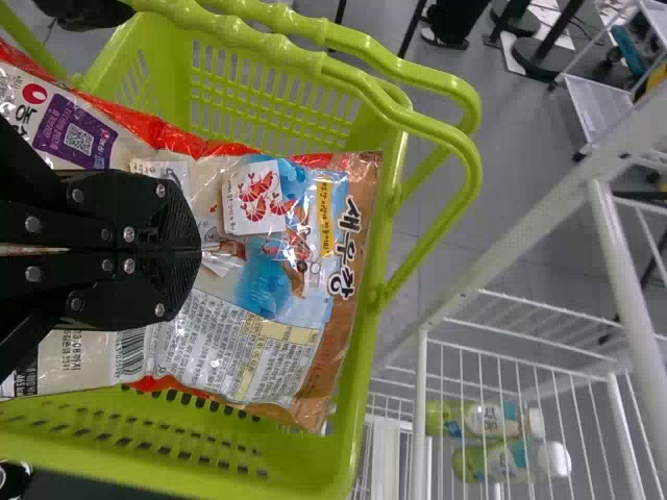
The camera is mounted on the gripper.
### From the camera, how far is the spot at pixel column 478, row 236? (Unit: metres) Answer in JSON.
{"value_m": 1.53}

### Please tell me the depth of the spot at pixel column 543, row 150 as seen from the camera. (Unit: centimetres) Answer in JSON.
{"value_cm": 187}

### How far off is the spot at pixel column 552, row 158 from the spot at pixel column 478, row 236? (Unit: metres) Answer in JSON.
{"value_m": 0.67}

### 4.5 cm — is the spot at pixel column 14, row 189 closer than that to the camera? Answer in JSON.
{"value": false}

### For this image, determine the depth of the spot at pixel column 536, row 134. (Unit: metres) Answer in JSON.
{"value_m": 1.92}

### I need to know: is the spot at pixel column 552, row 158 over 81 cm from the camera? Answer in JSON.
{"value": true}

